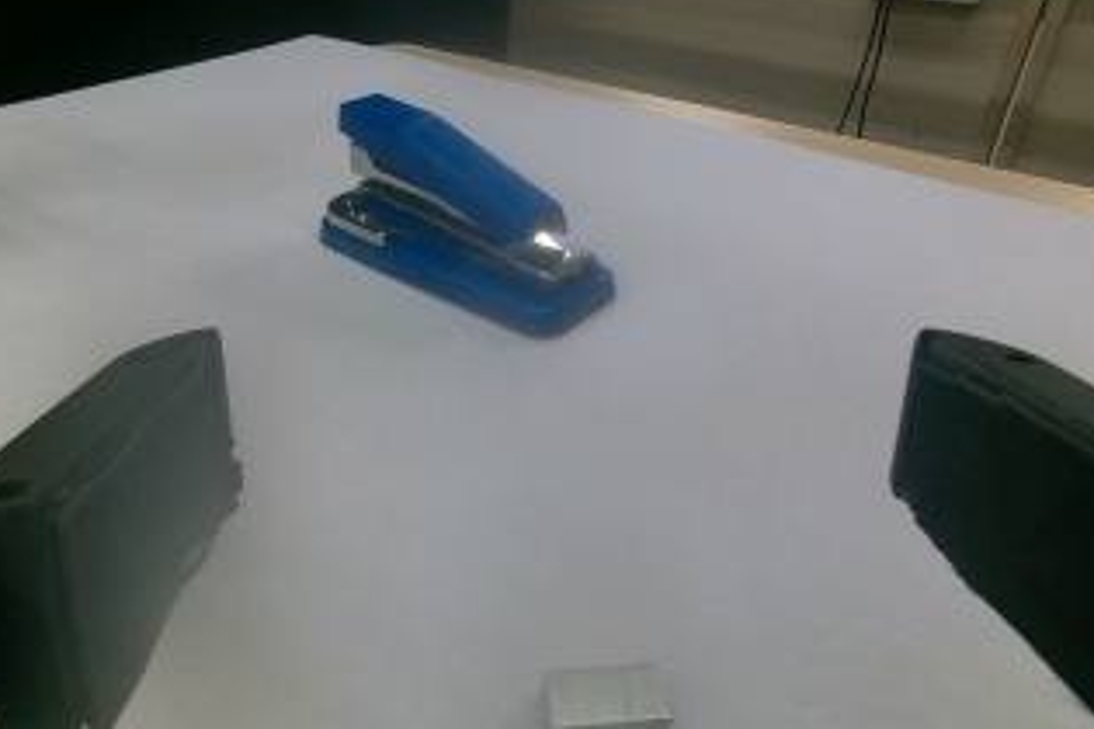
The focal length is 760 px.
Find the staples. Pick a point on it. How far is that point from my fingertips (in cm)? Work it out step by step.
Where the fingertips would meet: pixel (551, 355), depth ≈ 11.2 cm
Staples: pixel (606, 696), depth ≈ 15.9 cm
Ahead = object depth − fingertip depth = 15.9 − 11.2 = 4.7 cm
Right of the fingertips ≈ 1.5 cm
Down from the fingertips ≈ 7.5 cm
Distance = √(ahead² + right² + down²) = √(4.7² + 1.5² + 7.5²) = 9.0 cm
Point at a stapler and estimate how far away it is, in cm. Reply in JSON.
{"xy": [463, 213], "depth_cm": 29.1}
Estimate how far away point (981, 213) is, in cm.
35.6
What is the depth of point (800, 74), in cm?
143.8
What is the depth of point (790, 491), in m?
0.21
